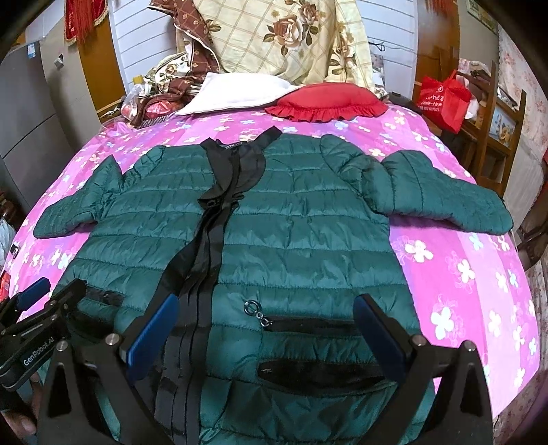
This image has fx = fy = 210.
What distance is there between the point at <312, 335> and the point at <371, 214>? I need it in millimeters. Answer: 166 millimeters
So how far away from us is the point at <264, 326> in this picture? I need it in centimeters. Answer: 16.6 centimeters
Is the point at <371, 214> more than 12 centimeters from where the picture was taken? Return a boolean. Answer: true
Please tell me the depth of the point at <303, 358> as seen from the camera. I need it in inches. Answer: 5.6 inches
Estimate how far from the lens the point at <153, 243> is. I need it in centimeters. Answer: 23.3 centimeters
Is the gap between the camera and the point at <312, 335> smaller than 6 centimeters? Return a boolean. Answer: false
